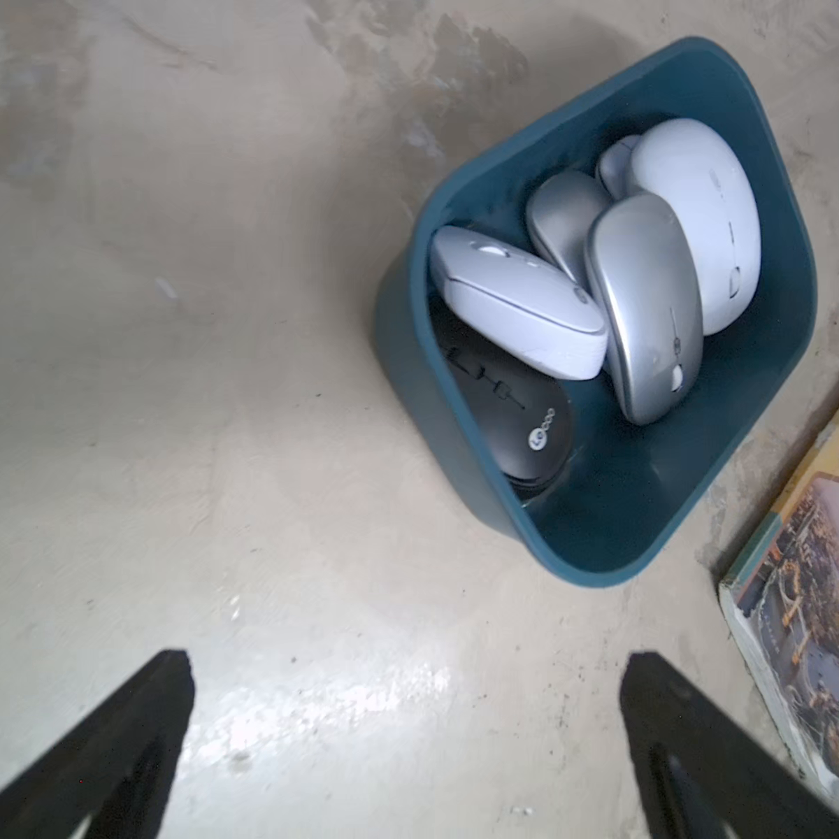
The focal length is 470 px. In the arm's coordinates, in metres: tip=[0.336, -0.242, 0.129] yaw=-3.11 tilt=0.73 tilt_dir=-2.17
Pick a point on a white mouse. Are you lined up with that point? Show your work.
White mouse: at (512, 295)
Where the gripper would land if lowered vertically: (288, 565)
Error right in the picture ≈ 0.074 m
Error up in the picture ≈ 0.102 m
Picture right, in the arm's axes = (cos(yaw), sin(yaw)) = (cos(-3.11), sin(-3.11)) = (-1.000, -0.032)
Picture up, in the arm's axes = (-sin(yaw), cos(yaw)) = (0.032, -1.000)
Move = error right × picture right + error up × picture up = 0.074 × (-1.000, -0.032) + 0.102 × (0.032, -1.000) = (-0.071, -0.104) m
Goal = tip + move = (0.336, -0.242) + (-0.071, -0.104) = (0.265, -0.346) m
Distance to move = √((-0.071)² + (-0.104)²) = 0.126 m
Lined up (within 0.02 m)? 0.126 ≥ 0.02, so no
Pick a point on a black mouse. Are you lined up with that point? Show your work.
Black mouse: at (516, 397)
Where the gripper would land if lowered vertically: (288, 565)
Error right in the picture ≈ 0.089 m
Error up in the picture ≈ 0.065 m
Picture right, in the arm's axes = (cos(yaw), sin(yaw)) = (cos(-3.11), sin(-3.11)) = (-1.000, -0.032)
Picture up, in the arm's axes = (-sin(yaw), cos(yaw)) = (0.032, -1.000)
Move = error right × picture right + error up × picture up = 0.089 × (-1.000, -0.032) + 0.065 × (0.032, -1.000) = (-0.087, -0.068) m
Goal = tip + move = (0.336, -0.242) + (-0.087, -0.068) = (0.249, -0.310) m
Distance to move = √((-0.087)² + (-0.068)²) = 0.110 m
Lined up (within 0.02 m)? 0.110 ≥ 0.02, so no
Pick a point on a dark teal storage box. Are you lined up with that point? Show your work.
Dark teal storage box: at (596, 528)
Where the gripper would land if lowered vertically: (288, 565)
Error right in the picture ≈ 0.131 m
Error up in the picture ≈ 0.010 m
Picture right, in the arm's axes = (cos(yaw), sin(yaw)) = (cos(-3.11), sin(-3.11)) = (-1.000, -0.032)
Picture up, in the arm's axes = (-sin(yaw), cos(yaw)) = (0.032, -1.000)
Move = error right × picture right + error up × picture up = 0.131 × (-1.000, -0.032) + 0.010 × (0.032, -1.000) = (-0.131, -0.014) m
Goal = tip + move = (0.336, -0.242) + (-0.131, -0.014) = (0.205, -0.256) m
Distance to move = √((-0.131)² + (-0.014)²) = 0.132 m
Lined up (within 0.02 m)? 0.132 ≥ 0.02, so no
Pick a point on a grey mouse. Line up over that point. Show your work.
Grey mouse: at (637, 254)
Where the gripper would land if lowered vertically: (288, 565)
Error right in the picture ≈ 0.144 m
Error up in the picture ≈ 0.128 m
Picture right, in the arm's axes = (cos(yaw), sin(yaw)) = (cos(-3.11), sin(-3.11)) = (-1.000, -0.032)
Picture up, in the arm's axes = (-sin(yaw), cos(yaw)) = (0.032, -1.000)
Move = error right × picture right + error up × picture up = 0.144 × (-1.000, -0.032) + 0.128 × (0.032, -1.000) = (-0.140, -0.133) m
Goal = tip + move = (0.336, -0.242) + (-0.140, -0.133) = (0.196, -0.375) m
Distance to move = √((-0.140)² + (-0.133)²) = 0.193 m
Lined up before moving (within 0.02 m)? 0.193 ≥ 0.02, so no
